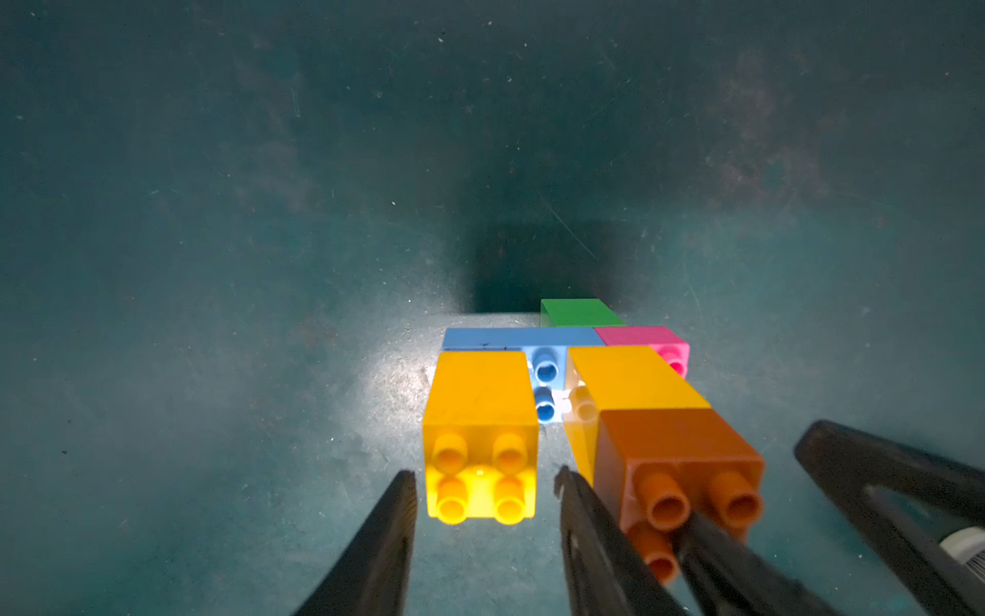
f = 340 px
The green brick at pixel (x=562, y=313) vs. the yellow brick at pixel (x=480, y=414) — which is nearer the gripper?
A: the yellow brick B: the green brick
A
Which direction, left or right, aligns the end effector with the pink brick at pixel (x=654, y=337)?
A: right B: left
A
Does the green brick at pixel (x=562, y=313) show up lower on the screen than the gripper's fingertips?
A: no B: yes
A
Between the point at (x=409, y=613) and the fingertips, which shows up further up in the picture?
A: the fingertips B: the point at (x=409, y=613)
A
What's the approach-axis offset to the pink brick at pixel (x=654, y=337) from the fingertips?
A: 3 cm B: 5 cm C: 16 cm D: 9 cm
B
